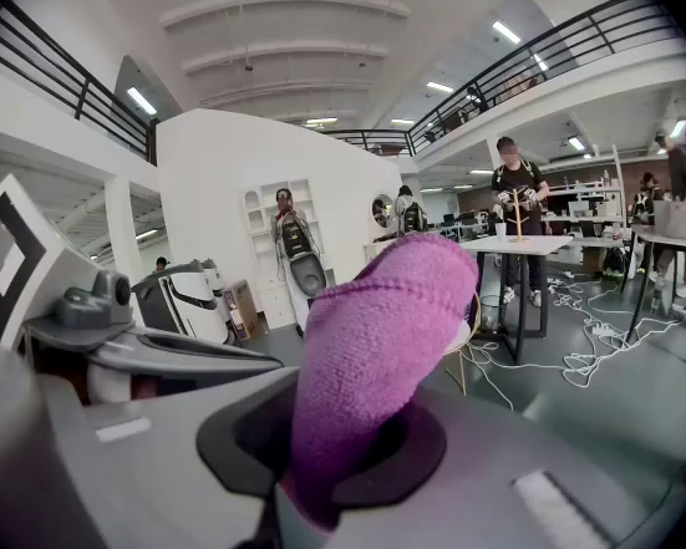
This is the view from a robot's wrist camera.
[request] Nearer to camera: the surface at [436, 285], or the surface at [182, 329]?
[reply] The surface at [436, 285]
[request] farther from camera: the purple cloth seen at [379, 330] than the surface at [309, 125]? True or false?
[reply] False
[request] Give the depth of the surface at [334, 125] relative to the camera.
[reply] 5.89 m
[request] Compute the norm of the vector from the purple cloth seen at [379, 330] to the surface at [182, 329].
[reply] 1.87 m
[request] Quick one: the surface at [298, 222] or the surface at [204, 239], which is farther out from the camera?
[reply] The surface at [204, 239]
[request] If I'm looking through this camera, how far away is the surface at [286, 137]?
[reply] 2.29 m
